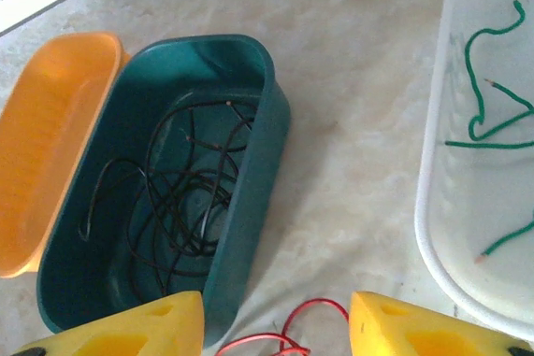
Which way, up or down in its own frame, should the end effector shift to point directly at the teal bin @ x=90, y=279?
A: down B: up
A
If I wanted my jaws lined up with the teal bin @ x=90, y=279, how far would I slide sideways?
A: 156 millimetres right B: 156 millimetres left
B
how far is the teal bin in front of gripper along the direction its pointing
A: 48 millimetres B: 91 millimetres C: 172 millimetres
C
